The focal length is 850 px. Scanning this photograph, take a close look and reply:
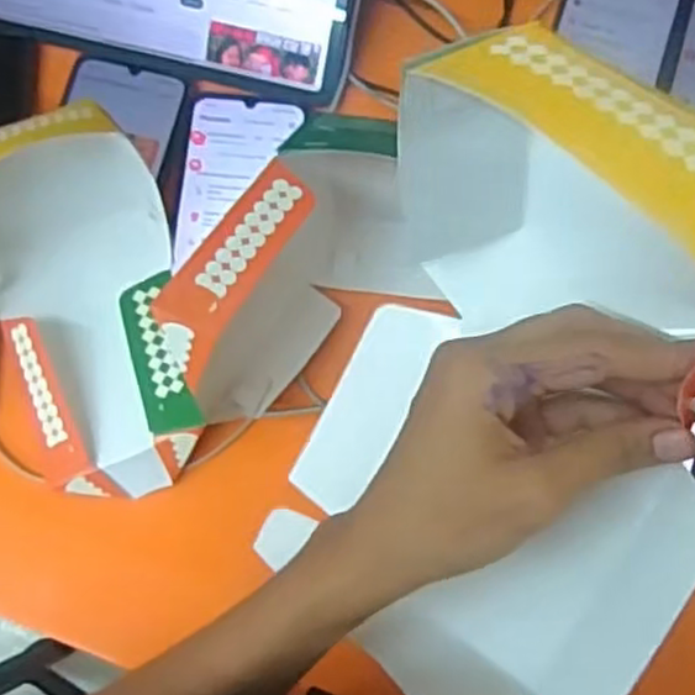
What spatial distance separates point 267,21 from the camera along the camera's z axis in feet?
1.863

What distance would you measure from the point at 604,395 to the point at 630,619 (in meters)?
0.080

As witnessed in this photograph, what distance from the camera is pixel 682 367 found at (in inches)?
10.70

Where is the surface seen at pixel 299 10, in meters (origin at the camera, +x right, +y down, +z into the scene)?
(-0.028, -0.210, 0.562)

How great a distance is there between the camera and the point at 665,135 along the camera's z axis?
0.740 feet

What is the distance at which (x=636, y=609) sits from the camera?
11.19 inches

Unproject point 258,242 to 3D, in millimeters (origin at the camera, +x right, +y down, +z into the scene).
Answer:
(-43, -51, 440)

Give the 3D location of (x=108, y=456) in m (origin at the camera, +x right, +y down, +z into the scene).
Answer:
(-0.141, 0.067, 0.515)

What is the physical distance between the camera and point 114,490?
0.521 metres

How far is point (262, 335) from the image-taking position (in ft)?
1.728

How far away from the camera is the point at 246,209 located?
44.6cm

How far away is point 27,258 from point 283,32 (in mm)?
214

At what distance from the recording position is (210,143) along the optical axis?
22.55 inches

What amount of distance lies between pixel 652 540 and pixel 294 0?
0.418m

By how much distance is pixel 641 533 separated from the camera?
0.964 ft
